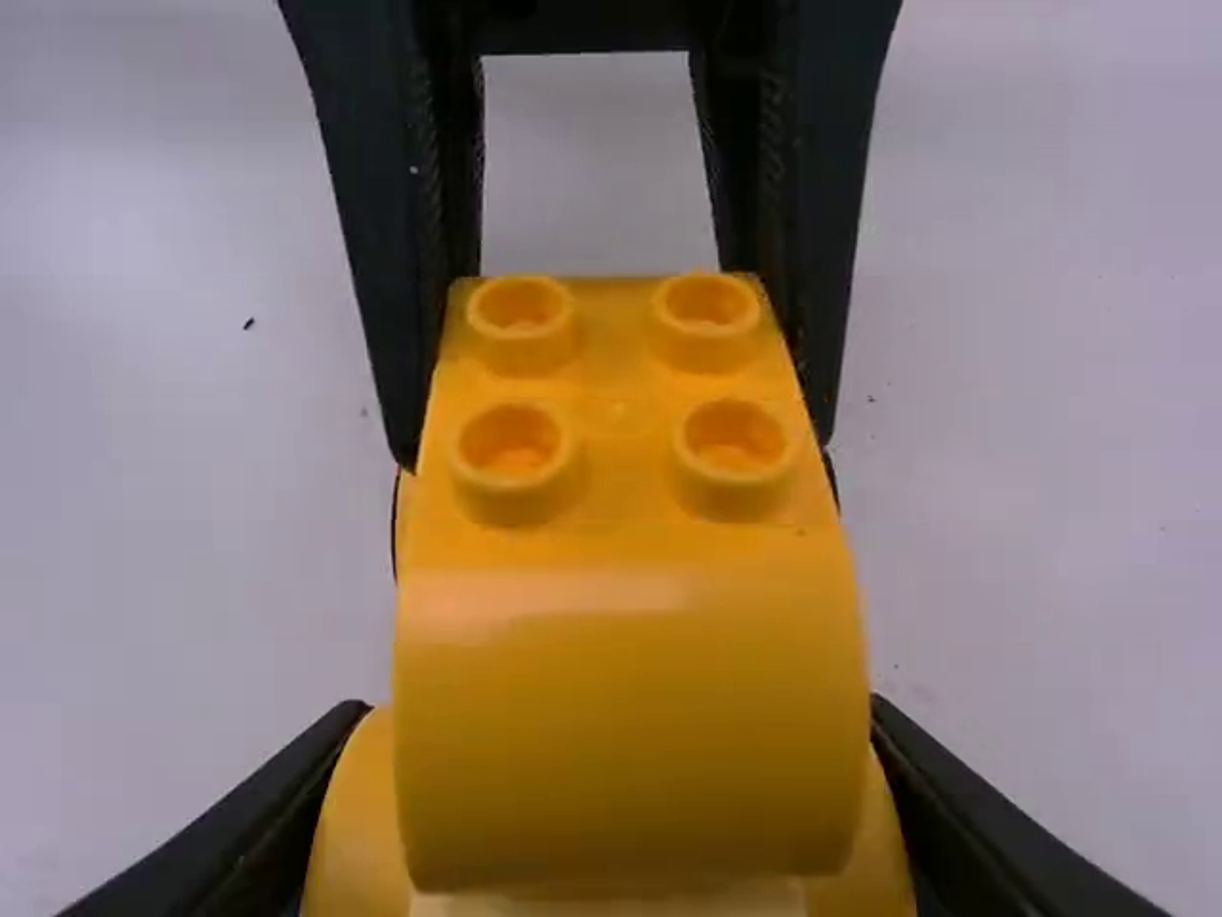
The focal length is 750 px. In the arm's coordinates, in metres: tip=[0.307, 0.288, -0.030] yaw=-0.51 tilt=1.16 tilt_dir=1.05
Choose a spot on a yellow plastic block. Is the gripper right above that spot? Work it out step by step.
Yellow plastic block: pixel (634, 698)
Where the gripper would land: (618, 742)
Offset right in the picture ≈ 0.000 m
Offset up in the picture ≈ -0.013 m, ignoring height (the point only appears above the landing spot because of the viewpoint)
Picture right, in the arm's axes = (cos(yaw), sin(yaw)) = (cos(-0.51), sin(-0.51)) = (0.873, -0.488)
Picture up, in the arm's axes = (-sin(yaw), cos(yaw)) = (0.488, 0.873)
Move = offset right × picture right + offset up × picture up = 0.000 × (0.873, -0.488) + (-0.013) × (0.488, 0.873) = (-0.006, -0.011) m
Target = tip + move = (0.307, 0.288) + (-0.006, -0.011) = (0.301, 0.277) m
Length of the move = √((-0.006)² + (-0.011)²) = 0.013 m
Lined up (within 0.02 m)? 0.013 < 0.02, so yes
